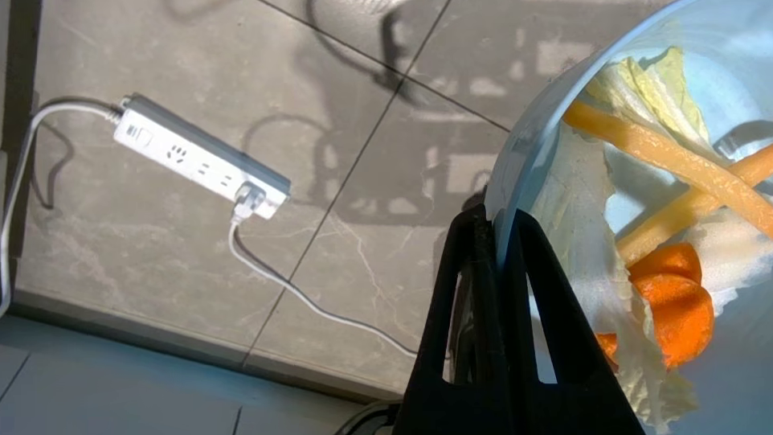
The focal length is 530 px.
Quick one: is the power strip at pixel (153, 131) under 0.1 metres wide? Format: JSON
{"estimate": true}
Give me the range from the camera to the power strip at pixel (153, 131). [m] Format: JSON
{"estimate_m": 0.626}
